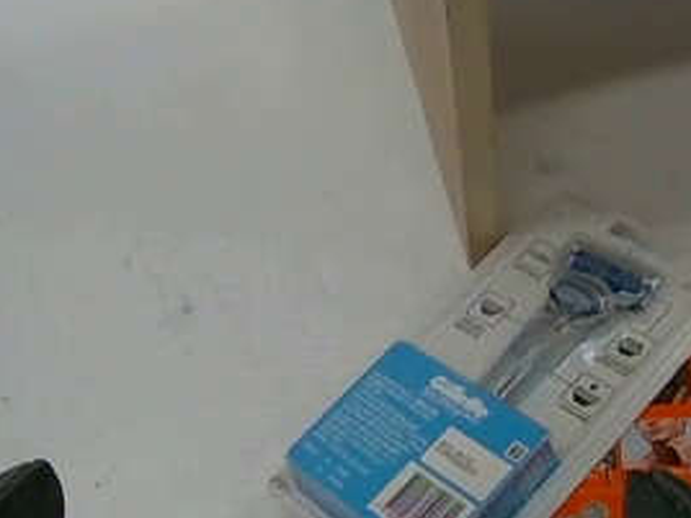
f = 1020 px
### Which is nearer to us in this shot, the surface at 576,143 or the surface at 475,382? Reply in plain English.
Pretty sure it's the surface at 475,382.

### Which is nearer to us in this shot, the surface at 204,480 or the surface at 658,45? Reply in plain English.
Pretty sure it's the surface at 204,480.

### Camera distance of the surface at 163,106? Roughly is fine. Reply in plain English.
Roughly 572 mm.

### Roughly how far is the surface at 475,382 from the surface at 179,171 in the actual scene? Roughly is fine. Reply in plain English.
Looks like 216 mm.

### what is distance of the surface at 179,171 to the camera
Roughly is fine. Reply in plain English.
Looks like 545 mm.

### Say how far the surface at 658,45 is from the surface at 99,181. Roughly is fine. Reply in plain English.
Looks like 303 mm.

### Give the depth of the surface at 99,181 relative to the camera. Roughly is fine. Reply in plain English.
549 mm from the camera.

